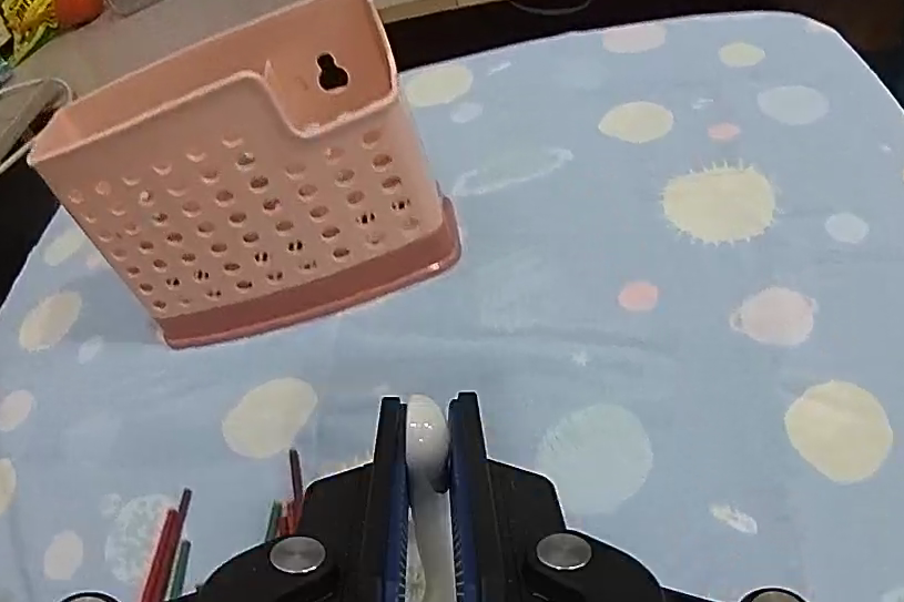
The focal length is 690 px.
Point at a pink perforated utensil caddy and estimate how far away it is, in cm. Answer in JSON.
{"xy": [250, 179], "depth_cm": 31.4}
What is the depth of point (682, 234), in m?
0.336
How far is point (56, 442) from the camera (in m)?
0.362
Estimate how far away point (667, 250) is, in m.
0.332
